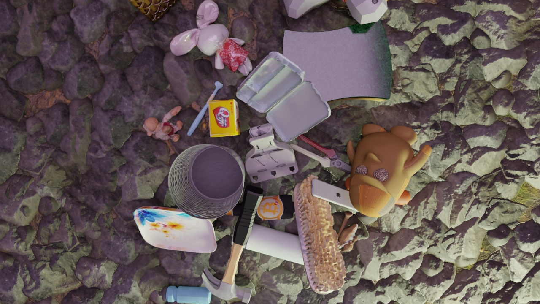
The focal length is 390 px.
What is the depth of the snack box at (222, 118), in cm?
92.0
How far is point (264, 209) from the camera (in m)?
0.93
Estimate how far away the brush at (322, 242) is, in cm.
91.0
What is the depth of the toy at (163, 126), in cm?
94.8
